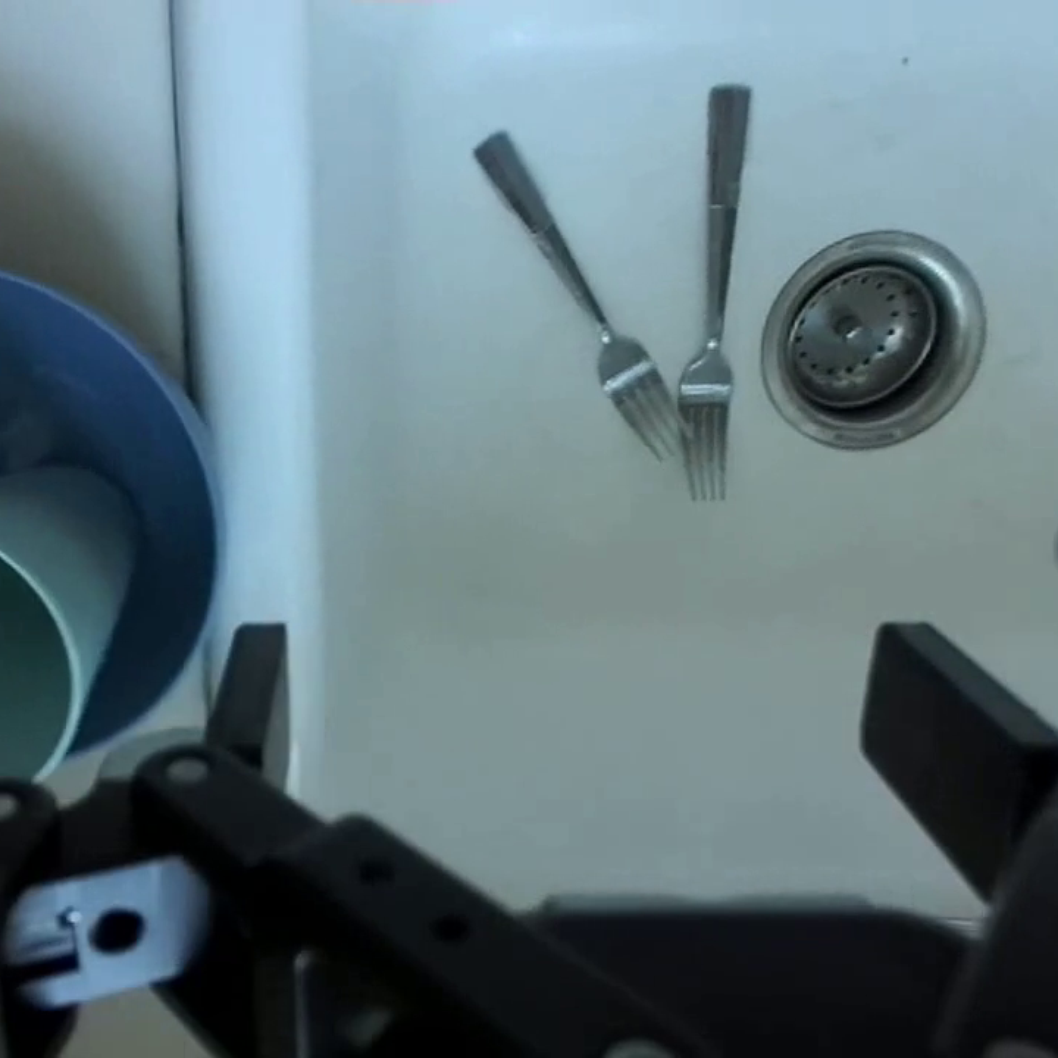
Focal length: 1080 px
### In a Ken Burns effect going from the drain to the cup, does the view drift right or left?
left

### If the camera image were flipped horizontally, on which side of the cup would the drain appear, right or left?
left

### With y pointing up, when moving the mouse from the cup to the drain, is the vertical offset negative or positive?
positive

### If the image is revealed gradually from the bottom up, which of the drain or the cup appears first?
the cup

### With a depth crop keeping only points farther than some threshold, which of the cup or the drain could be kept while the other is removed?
the drain

